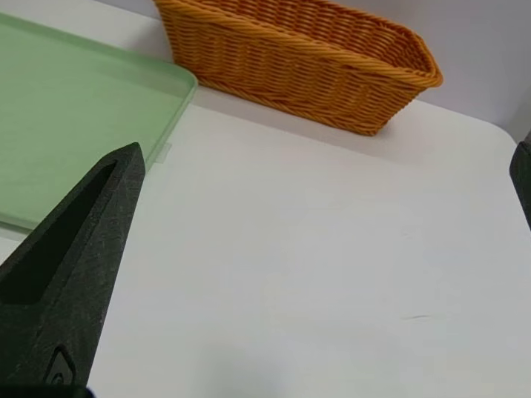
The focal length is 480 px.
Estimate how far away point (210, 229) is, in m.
0.323
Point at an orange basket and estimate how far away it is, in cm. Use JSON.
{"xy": [311, 58], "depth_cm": 44.7}
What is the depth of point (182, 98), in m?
0.458
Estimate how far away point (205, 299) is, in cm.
27.2
